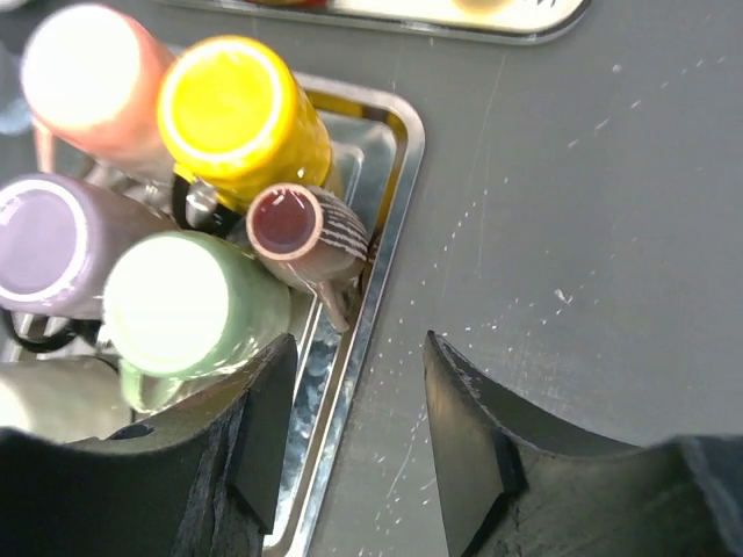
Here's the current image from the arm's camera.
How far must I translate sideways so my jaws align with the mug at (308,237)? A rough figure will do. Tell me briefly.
My estimate is 1 in left.
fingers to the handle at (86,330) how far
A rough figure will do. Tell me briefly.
Around 11 in, I'd say.
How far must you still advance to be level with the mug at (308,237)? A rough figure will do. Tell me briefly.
Roughly 4 in.
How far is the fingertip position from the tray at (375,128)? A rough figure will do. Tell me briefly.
Approximately 9 in.
